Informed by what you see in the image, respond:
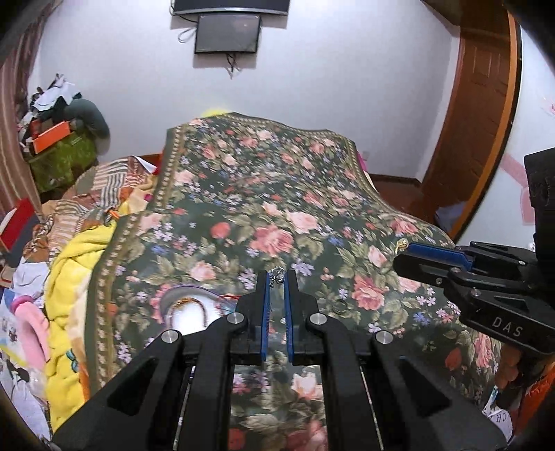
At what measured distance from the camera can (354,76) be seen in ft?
4.119

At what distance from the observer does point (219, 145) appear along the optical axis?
2.077ft

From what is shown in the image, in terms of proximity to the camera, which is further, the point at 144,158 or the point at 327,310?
the point at 144,158

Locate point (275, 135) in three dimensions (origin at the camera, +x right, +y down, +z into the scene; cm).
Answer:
(-1.1, -32.8, 74.7)

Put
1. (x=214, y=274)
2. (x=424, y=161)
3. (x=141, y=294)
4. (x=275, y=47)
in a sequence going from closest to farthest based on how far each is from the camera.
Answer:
(x=141, y=294) < (x=214, y=274) < (x=275, y=47) < (x=424, y=161)

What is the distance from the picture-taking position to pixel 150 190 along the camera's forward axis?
1.716 feet

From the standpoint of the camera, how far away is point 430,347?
0.577 feet

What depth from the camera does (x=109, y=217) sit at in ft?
1.926

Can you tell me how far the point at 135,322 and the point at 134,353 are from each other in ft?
0.130

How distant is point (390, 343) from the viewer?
0.059m

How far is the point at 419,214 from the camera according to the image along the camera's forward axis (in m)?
1.648

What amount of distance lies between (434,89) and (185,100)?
222.2 centimetres

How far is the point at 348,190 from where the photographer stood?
2.253ft

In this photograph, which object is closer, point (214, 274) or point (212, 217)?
point (214, 274)

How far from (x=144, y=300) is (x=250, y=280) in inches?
5.55

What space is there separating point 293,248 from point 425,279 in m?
0.195

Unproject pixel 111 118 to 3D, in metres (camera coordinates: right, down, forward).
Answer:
(-1.219, -0.768, 1.046)
